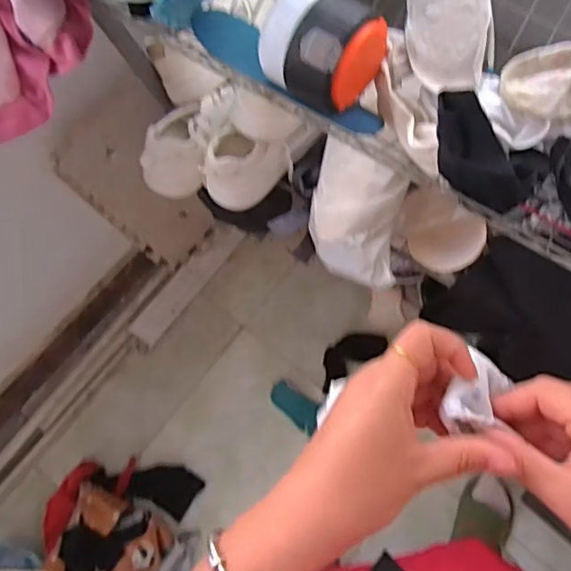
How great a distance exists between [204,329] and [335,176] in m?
0.814

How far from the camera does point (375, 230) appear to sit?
757 millimetres

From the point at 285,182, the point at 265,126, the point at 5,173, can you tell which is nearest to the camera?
the point at 265,126

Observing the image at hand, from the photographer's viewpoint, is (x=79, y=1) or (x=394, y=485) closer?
(x=394, y=485)

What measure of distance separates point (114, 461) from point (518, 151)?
123.7 centimetres

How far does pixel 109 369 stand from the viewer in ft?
4.944

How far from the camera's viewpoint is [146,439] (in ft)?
4.880

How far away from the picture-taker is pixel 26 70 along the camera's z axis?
643mm

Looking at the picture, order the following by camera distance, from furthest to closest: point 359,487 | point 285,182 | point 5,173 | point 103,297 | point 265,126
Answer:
point 103,297, point 5,173, point 285,182, point 265,126, point 359,487

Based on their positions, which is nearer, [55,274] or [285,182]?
[285,182]

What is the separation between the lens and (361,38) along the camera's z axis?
1.640ft

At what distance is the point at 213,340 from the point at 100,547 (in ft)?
1.474

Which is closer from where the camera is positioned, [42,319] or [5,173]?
[5,173]

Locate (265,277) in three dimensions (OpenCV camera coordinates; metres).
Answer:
(-0.042, -0.030, 1.491)

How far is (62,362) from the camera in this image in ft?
4.838

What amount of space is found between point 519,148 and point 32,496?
1.320m

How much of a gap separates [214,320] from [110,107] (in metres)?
0.636

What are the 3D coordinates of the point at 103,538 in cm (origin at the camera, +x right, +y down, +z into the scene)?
(-34.3, 48.0, 134.1)

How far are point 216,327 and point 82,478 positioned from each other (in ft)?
1.329

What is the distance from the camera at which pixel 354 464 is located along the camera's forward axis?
0.317 m

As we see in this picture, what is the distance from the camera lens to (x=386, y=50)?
1.809 feet

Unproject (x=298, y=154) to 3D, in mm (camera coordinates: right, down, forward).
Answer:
(21, -195, 834)

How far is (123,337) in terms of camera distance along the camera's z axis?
4.934 ft
